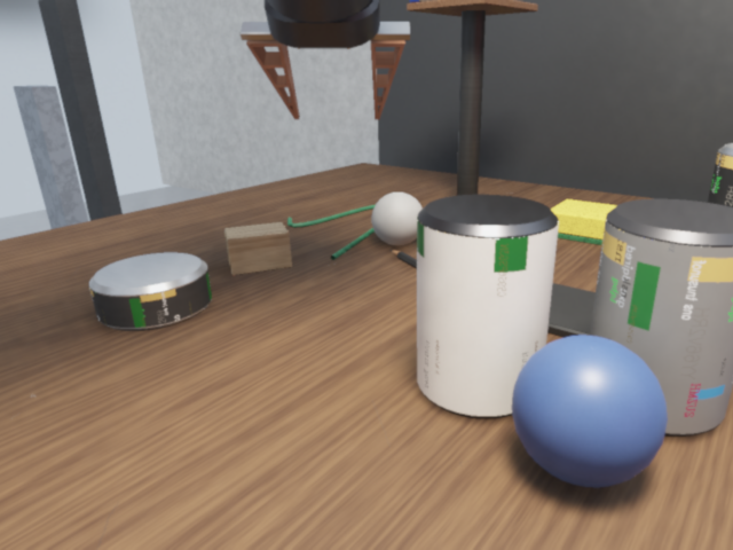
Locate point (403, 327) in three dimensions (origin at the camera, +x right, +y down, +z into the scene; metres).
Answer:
(0.028, 0.039, 0.389)

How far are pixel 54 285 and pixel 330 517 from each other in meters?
0.388

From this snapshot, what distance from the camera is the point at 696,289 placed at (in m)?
0.228

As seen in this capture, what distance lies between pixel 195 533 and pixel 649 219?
250mm

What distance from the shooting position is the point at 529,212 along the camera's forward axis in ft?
0.864

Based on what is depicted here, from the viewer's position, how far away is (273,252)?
505mm

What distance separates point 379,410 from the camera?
0.296 meters

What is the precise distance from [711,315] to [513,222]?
0.100 metres

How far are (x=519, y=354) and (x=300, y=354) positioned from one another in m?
0.154

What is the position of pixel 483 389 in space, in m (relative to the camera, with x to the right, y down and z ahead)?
(0.062, 0.060, 0.272)

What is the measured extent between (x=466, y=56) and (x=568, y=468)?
0.542 m

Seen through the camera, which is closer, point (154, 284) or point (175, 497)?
point (175, 497)

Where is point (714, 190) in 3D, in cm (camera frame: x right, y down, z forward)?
(26.6, -6.4, 38.2)

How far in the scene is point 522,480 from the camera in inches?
9.45

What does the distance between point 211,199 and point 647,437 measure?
0.707 metres

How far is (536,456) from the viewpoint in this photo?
22.4cm

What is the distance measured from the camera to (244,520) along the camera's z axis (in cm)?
22.9

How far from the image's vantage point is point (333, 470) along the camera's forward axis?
254 mm

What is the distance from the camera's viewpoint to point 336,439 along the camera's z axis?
0.275 meters
